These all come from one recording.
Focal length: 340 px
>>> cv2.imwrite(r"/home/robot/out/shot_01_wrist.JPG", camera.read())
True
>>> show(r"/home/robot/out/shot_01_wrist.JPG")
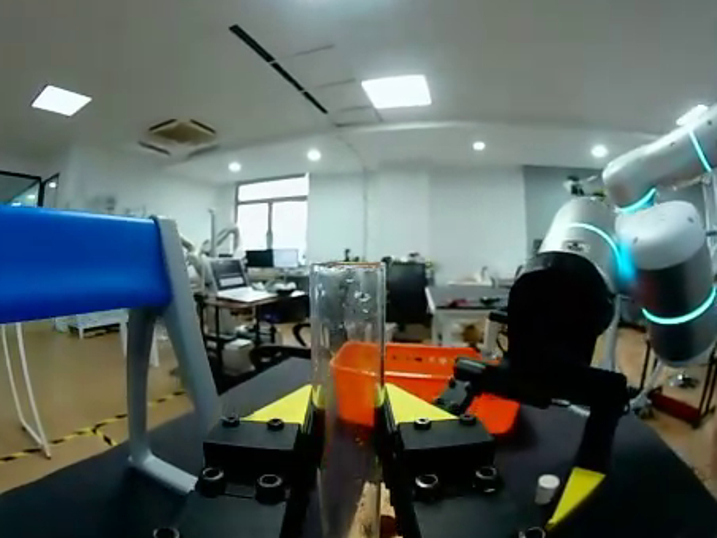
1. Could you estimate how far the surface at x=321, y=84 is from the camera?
2.84 metres
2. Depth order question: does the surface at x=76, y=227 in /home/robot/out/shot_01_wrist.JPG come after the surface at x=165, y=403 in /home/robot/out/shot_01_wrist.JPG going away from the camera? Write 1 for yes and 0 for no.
0
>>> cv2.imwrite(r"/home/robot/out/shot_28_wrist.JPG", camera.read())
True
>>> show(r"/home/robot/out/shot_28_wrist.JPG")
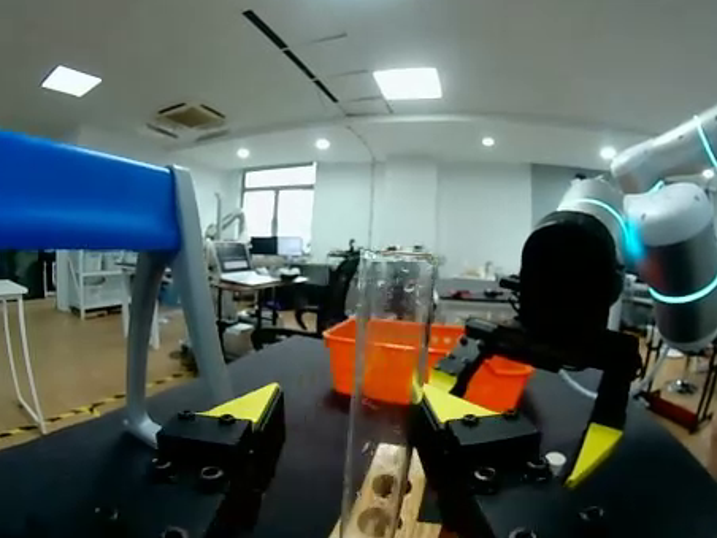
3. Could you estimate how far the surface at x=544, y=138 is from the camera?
3.64 metres
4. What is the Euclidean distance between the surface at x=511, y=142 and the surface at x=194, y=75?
3.91 metres
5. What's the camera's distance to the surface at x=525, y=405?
0.42 metres
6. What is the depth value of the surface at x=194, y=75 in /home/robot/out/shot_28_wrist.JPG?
2.60 metres
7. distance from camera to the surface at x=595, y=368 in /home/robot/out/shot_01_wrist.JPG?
0.18 metres
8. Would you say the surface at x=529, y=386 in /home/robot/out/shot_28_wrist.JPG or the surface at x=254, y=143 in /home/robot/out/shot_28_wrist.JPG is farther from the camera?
the surface at x=254, y=143 in /home/robot/out/shot_28_wrist.JPG
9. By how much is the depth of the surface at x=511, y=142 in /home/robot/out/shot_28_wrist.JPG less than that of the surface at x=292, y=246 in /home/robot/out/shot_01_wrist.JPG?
1.83 metres
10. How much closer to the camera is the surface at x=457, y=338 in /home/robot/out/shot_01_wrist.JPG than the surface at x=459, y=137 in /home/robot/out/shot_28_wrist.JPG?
0.57 metres
